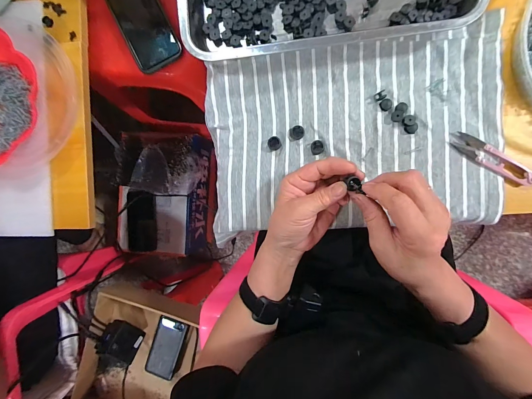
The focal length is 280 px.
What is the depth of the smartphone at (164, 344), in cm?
67.3
